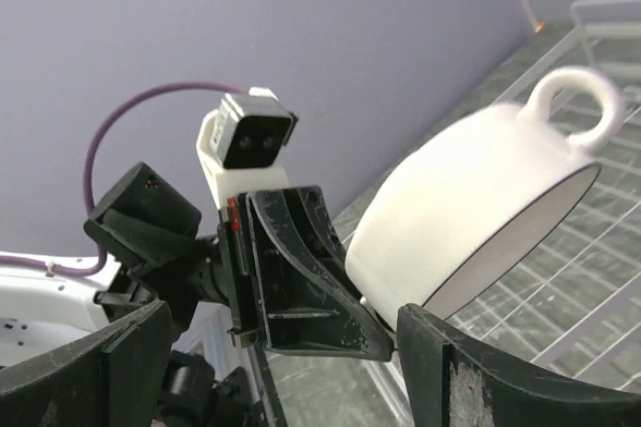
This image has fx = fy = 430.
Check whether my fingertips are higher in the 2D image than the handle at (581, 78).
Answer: No.
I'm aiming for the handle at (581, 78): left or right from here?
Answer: Right, that's it.
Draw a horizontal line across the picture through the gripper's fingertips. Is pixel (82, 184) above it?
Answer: Yes.
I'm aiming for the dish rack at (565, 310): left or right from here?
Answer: Right, that's it.
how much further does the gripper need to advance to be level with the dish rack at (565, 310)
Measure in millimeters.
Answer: I'd say 135 millimeters.
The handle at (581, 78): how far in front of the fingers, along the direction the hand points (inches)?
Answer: Something like 3.0 inches.
